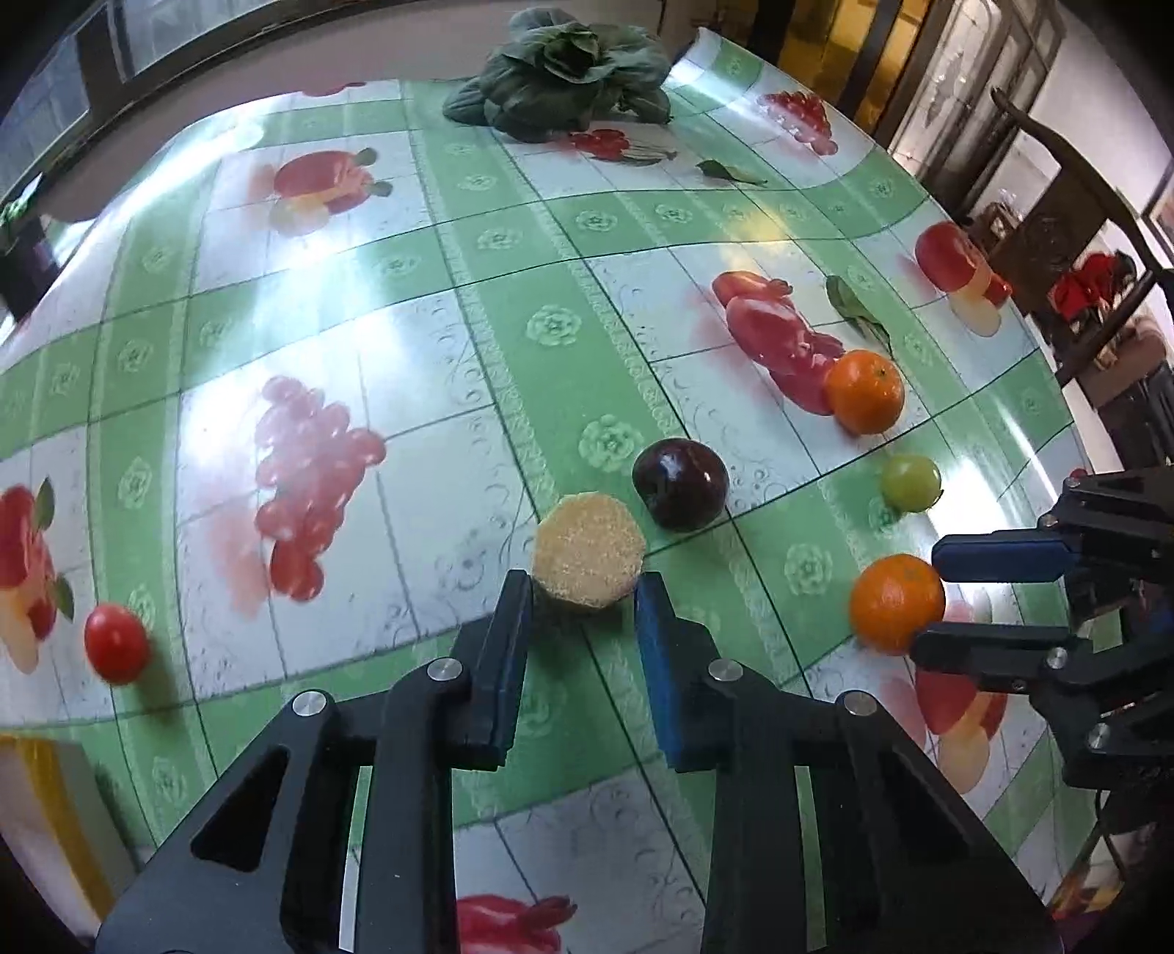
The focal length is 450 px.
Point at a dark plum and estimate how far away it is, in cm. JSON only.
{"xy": [680, 483], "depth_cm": 13.0}
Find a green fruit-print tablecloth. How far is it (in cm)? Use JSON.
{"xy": [456, 243], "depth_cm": 19.4}
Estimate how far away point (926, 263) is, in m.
0.229
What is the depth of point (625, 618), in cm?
13.1
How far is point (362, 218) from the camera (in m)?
0.199
